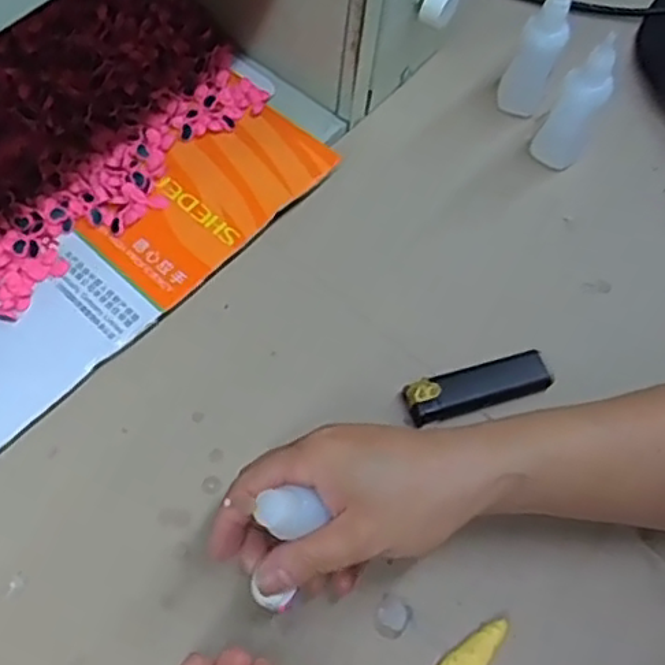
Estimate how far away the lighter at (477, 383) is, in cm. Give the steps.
Opposite edges: (405, 408), (547, 368)
Physical span ~ 8.2 cm
Span in pixels = sqrt((547 - 405)**2 + (408 - 368)**2) = 148 px
Focal length ~ 780 px
Depth = focal length * physical span / span in pixels = 780 * 8.2 / 148 = 43.2 cm
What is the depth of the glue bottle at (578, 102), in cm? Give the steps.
Opposite edges: (615, 35), (544, 166)
Physical span ~ 9.3 cm
Span in pixels = sqrt((615 - 544)**2 + (166 - 35)**2) = 149 px
Depth = focal length * physical span / span in pixels = 780 * 9.3 / 149 = 48.7 cm
